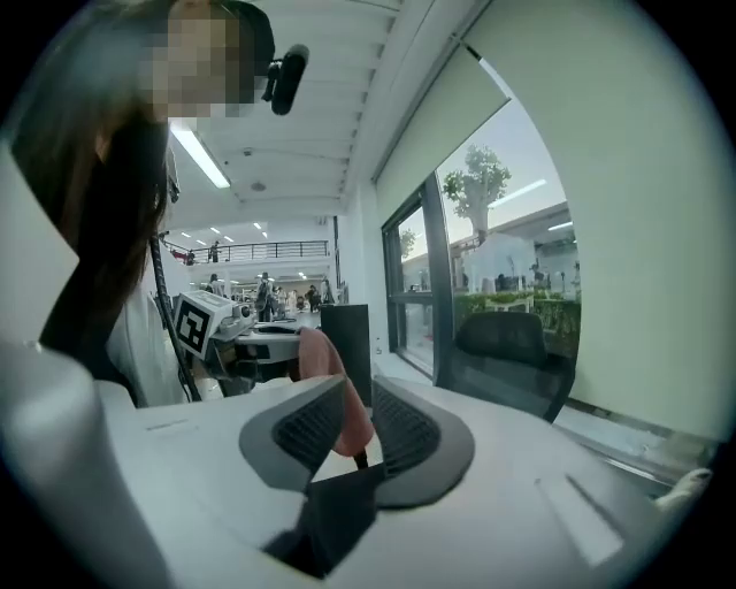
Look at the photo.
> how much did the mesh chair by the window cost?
Can't tell from a photo.
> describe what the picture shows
A fisheye view from a gripper in a bright white workspace, with a pink cloth beyond the dark jaws, a person with long dark hair on the left, and a black chair by the windows on the right.
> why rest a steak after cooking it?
Resting lets the juices settle back into the meat so fewer run out when you cut it.
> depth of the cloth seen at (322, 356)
20 cm.
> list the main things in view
Gripper jaws, pink cloth, black mesh chair, windows, blinds, marker cube, person, people in background
